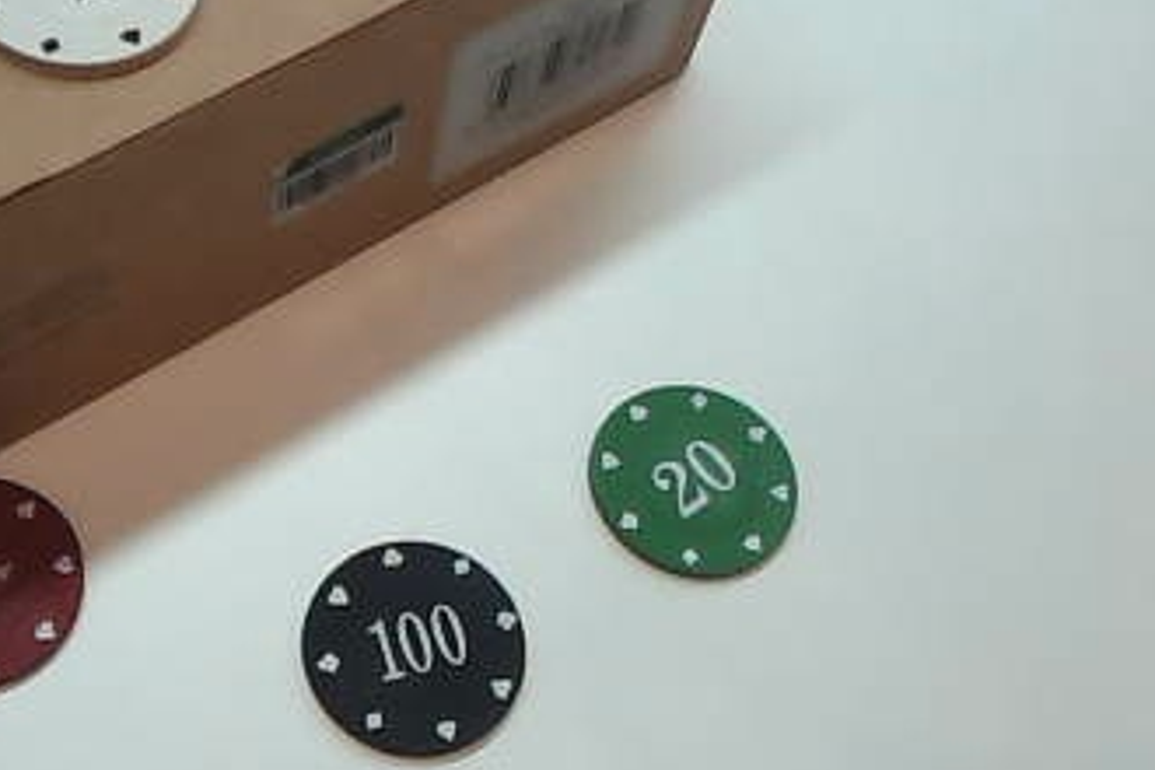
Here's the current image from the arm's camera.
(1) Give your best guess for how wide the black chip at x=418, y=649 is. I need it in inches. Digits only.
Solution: 1.5
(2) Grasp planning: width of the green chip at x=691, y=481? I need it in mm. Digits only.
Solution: 39
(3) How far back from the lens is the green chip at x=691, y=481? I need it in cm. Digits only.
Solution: 29.2
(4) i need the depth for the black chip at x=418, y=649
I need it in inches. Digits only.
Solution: 10.7
